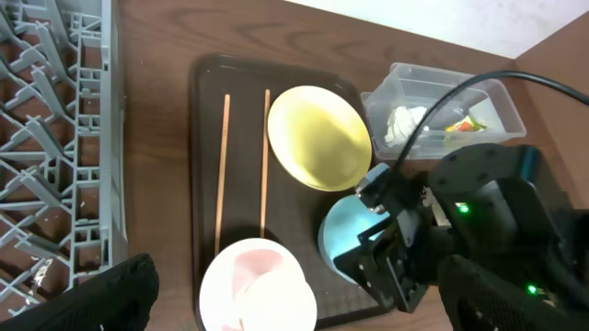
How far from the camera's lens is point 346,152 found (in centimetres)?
50.3

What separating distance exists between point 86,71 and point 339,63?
0.413m

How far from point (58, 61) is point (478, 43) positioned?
933 millimetres

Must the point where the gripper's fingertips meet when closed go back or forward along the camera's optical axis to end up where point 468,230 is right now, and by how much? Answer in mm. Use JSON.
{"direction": "forward", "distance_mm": 103}

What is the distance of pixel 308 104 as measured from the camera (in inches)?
19.74

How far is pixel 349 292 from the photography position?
1.372ft

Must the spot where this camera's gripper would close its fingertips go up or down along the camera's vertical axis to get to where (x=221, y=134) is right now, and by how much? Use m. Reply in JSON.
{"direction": "up", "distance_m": 0.078}

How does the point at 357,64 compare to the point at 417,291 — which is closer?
the point at 417,291

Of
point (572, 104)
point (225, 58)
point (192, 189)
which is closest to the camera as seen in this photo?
point (192, 189)

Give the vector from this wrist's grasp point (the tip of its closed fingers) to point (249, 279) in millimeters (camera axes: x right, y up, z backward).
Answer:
(-57, -106, -271)

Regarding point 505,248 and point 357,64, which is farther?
point 357,64

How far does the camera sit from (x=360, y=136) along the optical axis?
1.694 feet

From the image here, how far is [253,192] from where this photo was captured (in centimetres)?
41.4

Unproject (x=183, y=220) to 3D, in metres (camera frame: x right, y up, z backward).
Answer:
(-0.139, -0.066, -0.366)

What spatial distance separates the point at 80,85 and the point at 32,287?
0.226m

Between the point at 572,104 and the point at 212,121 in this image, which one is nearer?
the point at 212,121

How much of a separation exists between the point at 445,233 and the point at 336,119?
302 mm

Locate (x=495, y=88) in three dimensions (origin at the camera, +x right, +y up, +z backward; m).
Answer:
(0.420, 0.164, -0.625)

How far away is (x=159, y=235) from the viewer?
0.349m

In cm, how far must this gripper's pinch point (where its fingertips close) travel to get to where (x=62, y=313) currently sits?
5.9

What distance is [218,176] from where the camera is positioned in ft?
1.314

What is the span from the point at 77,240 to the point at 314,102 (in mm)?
373

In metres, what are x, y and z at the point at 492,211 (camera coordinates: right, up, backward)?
(0.123, -0.028, -0.186)

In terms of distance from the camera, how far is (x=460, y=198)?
19.2 cm

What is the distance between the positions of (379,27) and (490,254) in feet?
2.026

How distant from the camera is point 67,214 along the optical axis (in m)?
0.313

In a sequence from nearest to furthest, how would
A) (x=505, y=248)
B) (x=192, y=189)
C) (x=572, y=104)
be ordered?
(x=505, y=248)
(x=192, y=189)
(x=572, y=104)
